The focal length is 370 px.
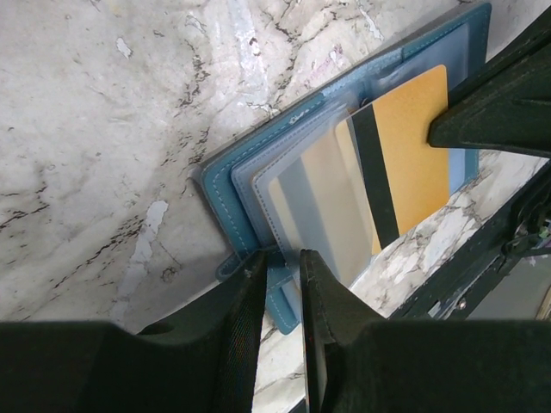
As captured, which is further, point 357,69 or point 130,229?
point 357,69

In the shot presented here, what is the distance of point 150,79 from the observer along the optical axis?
0.106m

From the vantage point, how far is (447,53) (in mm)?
161

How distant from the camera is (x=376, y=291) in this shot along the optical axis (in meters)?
0.238

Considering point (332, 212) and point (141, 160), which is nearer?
point (141, 160)

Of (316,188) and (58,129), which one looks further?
(316,188)

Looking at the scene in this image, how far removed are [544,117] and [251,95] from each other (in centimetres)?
12.1

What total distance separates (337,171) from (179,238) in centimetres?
6.4

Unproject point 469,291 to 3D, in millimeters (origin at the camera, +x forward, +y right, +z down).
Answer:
(343, 186, 81)

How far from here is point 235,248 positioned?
0.468 feet

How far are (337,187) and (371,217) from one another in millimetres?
33

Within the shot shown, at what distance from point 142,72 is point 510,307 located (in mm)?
558

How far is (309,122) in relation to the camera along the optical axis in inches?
5.38

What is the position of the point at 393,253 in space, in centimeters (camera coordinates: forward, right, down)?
(23.2, 7.5, 3.0)

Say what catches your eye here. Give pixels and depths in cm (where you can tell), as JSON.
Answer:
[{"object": "gold-orange credit card", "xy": [410, 146], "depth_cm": 16.4}, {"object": "clear sleeves", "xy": [312, 198]}]

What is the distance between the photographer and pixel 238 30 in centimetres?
11.5

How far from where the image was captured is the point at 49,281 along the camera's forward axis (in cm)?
11.1

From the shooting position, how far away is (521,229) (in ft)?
1.159
